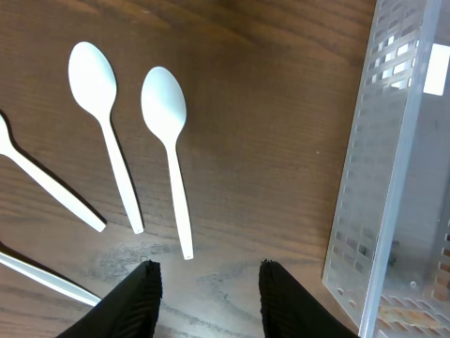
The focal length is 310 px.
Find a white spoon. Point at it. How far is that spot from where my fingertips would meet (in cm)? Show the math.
Where the fingertips would meet: at (203, 277), depth ~ 9.5 cm
White spoon: at (93, 83), depth ~ 25.9 cm
Ahead = object depth - fingertip depth = 25.9 - 9.5 = 16.4 cm
Right of the fingertips ~ -9.6 cm
Down from the fingertips ~ -10.8 cm
Total distance = sqrt(ahead**2 + right**2 + down**2) = sqrt(16.4**2 + (-9.6)**2 + (-10.8)**2) = 21.9 cm
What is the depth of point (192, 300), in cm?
27.7
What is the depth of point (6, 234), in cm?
26.2
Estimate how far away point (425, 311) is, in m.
0.265
